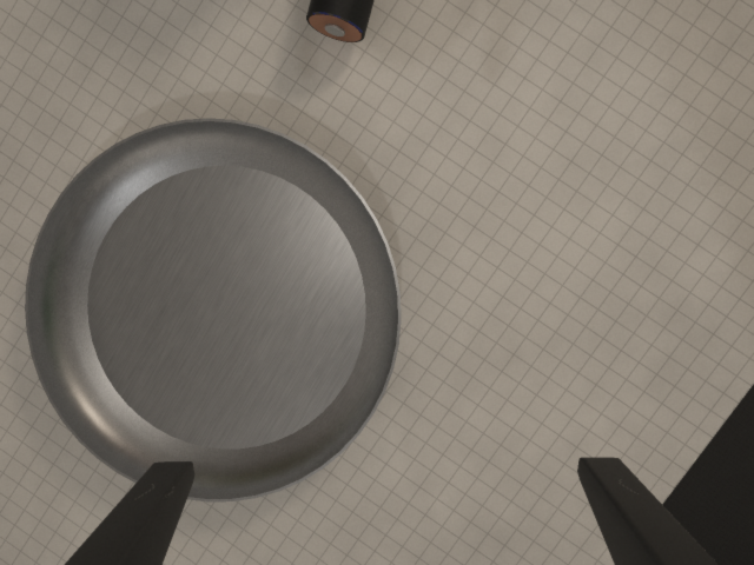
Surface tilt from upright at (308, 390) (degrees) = 90
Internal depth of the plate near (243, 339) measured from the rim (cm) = 1.9
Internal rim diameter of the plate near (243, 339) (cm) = 16.5
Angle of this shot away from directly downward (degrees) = 5
